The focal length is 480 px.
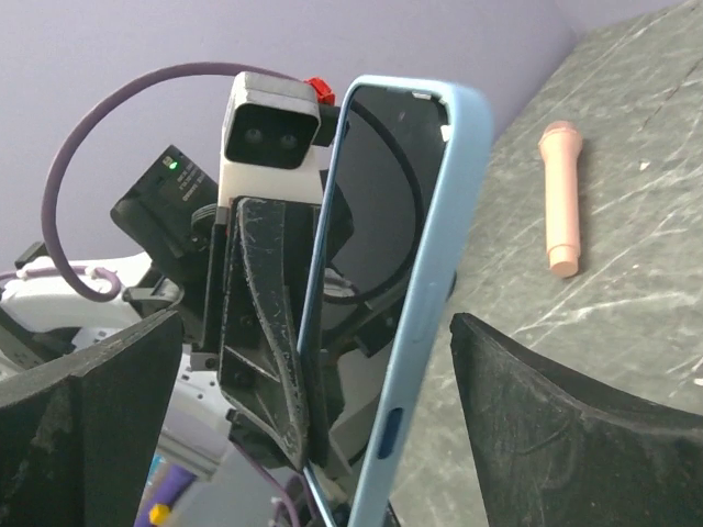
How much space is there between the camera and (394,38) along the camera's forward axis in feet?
2.515

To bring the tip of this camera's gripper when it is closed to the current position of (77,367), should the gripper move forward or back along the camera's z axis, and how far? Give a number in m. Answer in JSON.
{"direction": "back", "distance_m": 0.056}

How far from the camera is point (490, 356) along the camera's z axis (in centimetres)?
11.1

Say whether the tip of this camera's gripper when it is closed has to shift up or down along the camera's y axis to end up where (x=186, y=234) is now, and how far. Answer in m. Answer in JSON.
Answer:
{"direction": "up", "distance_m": 0.036}

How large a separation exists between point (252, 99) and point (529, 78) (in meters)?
0.766

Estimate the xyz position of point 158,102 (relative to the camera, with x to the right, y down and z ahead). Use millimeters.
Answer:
(-288, -240, 697)

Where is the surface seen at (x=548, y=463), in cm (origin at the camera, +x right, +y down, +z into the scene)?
(3.3, 3.4, 8.2)

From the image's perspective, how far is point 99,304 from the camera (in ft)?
1.279

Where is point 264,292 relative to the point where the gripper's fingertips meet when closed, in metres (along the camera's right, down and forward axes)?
(-0.028, -0.005, 0.067)

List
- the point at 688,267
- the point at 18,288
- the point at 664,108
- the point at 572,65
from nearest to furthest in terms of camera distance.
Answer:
the point at 688,267
the point at 18,288
the point at 664,108
the point at 572,65

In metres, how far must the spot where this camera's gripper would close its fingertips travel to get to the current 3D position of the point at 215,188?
0.193

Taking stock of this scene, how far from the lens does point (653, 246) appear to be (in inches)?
16.98

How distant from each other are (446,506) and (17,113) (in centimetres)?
74.4

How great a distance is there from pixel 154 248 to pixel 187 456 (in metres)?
0.650

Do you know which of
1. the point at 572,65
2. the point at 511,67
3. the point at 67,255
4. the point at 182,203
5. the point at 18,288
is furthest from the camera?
the point at 511,67

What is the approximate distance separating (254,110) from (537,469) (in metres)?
0.187

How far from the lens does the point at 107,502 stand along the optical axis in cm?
9.8

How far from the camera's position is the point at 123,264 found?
40.4cm

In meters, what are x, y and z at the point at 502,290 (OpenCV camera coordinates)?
(0.172, 0.031, 0.553)

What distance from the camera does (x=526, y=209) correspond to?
61.8cm

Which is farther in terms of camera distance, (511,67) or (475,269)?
(511,67)

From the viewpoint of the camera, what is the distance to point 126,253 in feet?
2.407

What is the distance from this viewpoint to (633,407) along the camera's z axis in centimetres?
7.6

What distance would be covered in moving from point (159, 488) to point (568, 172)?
0.887 meters

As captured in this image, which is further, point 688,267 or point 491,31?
point 491,31

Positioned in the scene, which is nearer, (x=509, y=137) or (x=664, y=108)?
(x=664, y=108)

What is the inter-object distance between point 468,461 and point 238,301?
30.8 centimetres
